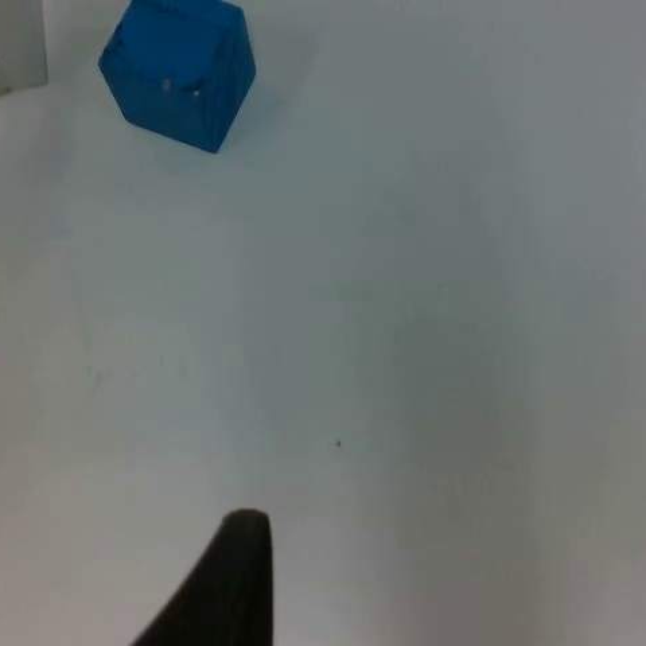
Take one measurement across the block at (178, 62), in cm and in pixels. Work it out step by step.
True size ~ 7.0 cm
Edge pixels: (110, 37), (249, 89)
Apparent size = sqrt((249 - 110)**2 + (89 - 37)**2) = 148 px
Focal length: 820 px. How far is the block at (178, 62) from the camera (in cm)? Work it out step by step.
Distance from the camera = focal length * true size / apparent size = 820 * 7.0 / 148 = 38.8 cm
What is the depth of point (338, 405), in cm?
35.6
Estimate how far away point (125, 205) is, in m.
0.393
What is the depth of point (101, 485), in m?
0.353
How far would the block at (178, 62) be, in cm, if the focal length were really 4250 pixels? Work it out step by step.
Distance from the camera = focal length * true size / apparent size = 4250 * 7.0 / 148 = 201.0 cm
